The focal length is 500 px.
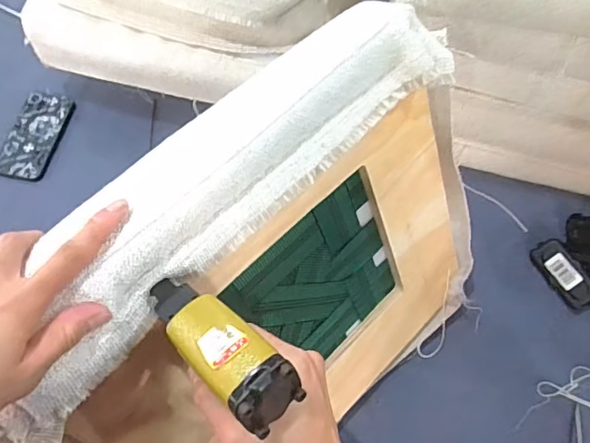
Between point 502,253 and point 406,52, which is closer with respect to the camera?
point 406,52

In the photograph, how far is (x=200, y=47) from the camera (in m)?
0.731

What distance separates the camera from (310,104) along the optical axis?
41.0cm

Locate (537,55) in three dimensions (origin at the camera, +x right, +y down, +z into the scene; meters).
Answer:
(0.290, -0.197, 0.583)

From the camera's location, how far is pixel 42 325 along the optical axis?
0.327 metres

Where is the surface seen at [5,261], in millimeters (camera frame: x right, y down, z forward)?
(-192, 27, 340)

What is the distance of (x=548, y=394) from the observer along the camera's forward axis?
677 mm

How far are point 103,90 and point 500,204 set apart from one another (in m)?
0.707

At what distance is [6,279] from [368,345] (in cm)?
41.9

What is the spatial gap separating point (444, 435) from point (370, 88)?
0.488 metres

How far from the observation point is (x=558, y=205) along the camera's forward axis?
2.550 ft

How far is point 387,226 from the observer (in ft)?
1.798

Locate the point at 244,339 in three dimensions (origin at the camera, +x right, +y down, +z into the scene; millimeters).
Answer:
(-30, 73, 304)

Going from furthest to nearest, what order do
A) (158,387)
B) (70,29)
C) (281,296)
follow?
(70,29)
(281,296)
(158,387)

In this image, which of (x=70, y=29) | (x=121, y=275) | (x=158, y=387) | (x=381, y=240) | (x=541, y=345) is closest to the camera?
(x=121, y=275)

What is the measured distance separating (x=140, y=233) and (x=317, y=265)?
213mm

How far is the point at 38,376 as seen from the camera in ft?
1.021

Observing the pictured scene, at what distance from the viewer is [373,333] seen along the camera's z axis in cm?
61.7

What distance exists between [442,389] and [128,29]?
27.23 inches

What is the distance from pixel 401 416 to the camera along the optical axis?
2.217 feet

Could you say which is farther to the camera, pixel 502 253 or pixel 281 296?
pixel 502 253

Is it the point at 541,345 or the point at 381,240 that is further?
the point at 541,345

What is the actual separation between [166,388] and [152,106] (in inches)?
22.82
